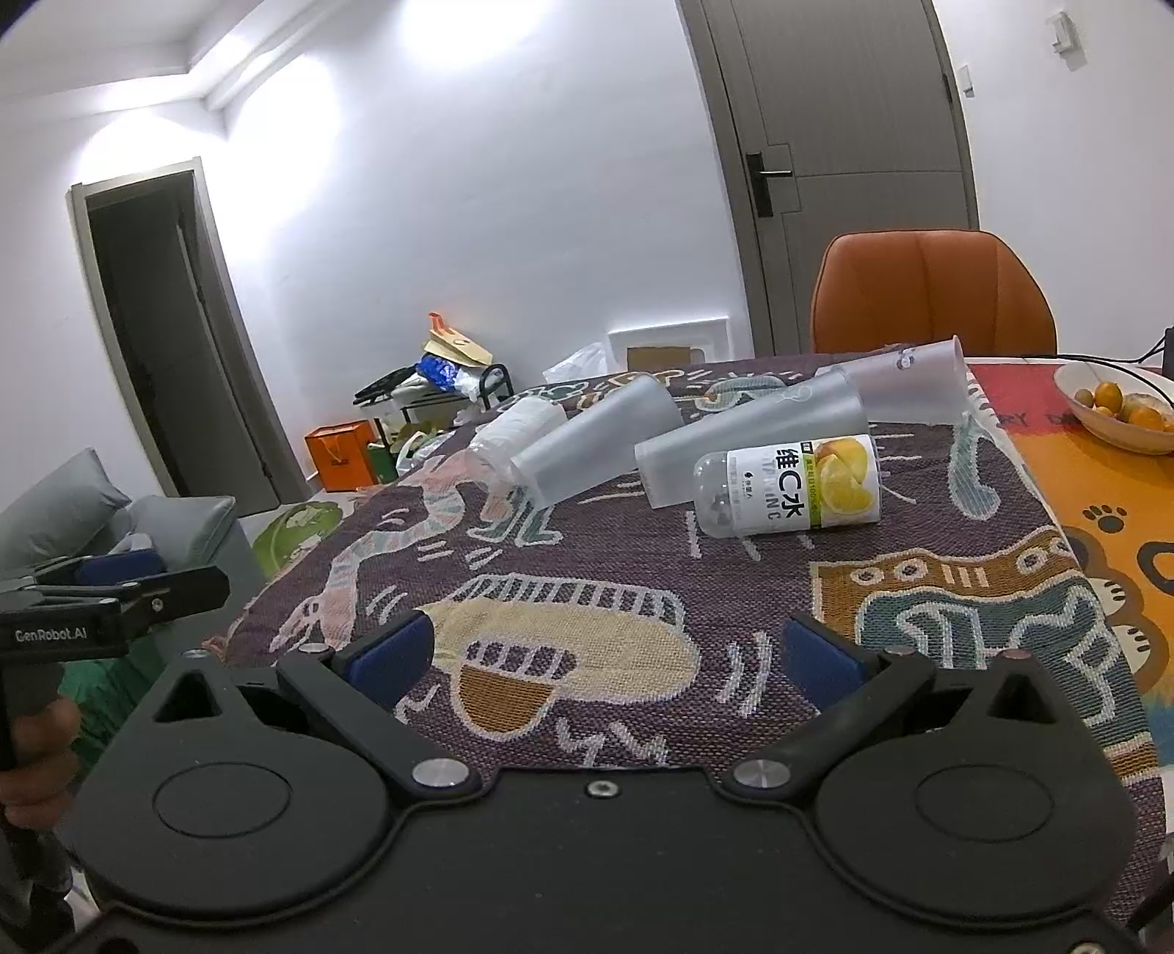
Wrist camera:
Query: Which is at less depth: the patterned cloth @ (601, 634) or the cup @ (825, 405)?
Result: The patterned cloth
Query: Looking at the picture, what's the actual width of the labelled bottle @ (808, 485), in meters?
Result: 0.060 meters
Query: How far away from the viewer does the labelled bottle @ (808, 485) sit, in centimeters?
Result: 33.7 centimeters
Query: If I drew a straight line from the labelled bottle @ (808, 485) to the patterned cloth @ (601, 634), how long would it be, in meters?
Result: 0.163 meters
